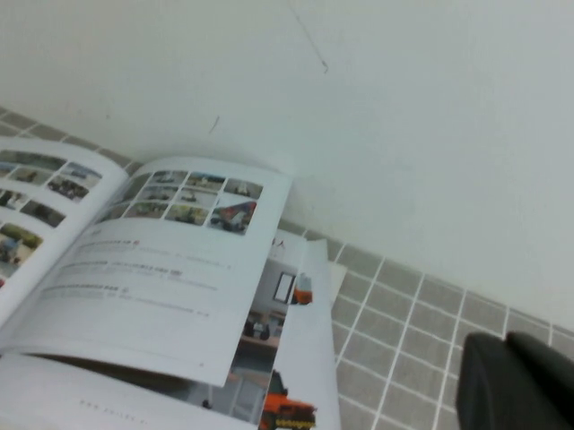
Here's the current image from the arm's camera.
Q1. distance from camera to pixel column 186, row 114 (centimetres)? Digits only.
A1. 62.6

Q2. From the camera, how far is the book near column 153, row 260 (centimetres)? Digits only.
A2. 49.3

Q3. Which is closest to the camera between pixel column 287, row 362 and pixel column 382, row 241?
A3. pixel column 287, row 362

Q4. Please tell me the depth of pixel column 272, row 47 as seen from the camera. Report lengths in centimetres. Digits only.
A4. 52.9

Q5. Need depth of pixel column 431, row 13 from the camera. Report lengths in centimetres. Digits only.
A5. 45.2

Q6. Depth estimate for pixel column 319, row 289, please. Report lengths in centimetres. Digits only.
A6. 55.9

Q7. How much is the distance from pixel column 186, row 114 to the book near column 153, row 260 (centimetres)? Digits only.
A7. 20.8

